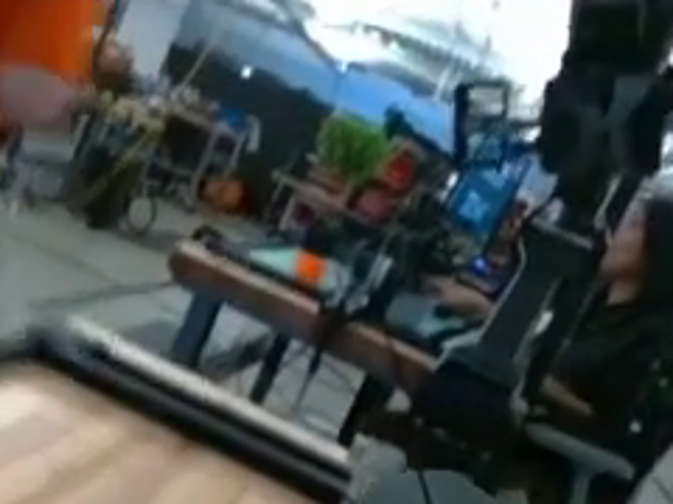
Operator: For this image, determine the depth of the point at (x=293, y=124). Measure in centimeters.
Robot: 570 cm.
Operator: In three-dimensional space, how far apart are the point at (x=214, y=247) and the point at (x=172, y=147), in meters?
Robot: 4.05 m.
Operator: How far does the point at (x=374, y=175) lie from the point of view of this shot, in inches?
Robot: 105 in.
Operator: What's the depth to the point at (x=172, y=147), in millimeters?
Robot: 5907 mm.
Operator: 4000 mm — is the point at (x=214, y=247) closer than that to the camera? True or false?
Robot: True.
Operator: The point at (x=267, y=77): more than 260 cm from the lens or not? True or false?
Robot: True.
